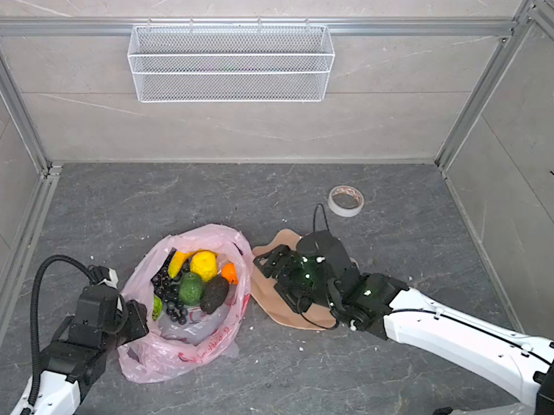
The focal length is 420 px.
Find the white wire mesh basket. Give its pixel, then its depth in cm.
(287, 70), 89.3 cm
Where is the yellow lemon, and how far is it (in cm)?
(205, 262), 95.5 cm
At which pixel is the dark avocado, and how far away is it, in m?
(215, 290), 0.922 m
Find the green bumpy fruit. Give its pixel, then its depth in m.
(191, 287), 0.913 m
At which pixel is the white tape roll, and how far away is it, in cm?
(337, 209), 110.9 cm
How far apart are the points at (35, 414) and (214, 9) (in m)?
0.81
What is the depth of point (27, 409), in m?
0.51
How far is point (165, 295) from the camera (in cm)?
93.5
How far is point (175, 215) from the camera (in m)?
1.11
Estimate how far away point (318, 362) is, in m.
0.87
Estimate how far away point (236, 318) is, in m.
0.86
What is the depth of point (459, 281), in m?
0.99
